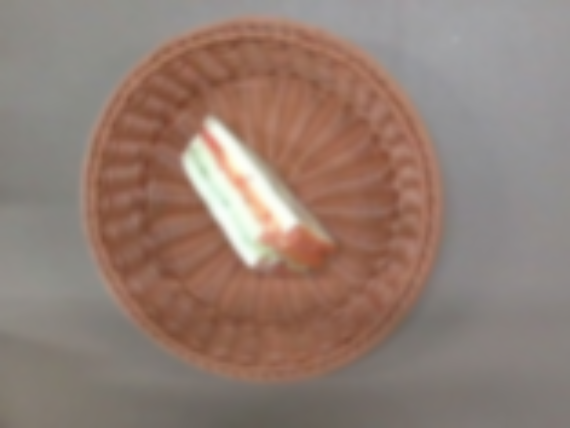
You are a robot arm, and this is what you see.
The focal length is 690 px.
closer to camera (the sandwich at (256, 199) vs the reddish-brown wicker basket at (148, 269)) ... the sandwich
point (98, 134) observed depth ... 58.6 cm
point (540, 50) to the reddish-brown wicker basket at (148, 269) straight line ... 38.8 cm
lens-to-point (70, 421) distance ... 67.4 cm
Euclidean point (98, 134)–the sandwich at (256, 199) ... 15.2 cm
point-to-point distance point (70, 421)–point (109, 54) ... 34.2 cm
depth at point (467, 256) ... 60.6 cm
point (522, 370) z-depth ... 60.9 cm
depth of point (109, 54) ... 63.5 cm
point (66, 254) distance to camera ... 65.8 cm
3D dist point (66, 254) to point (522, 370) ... 43.3 cm
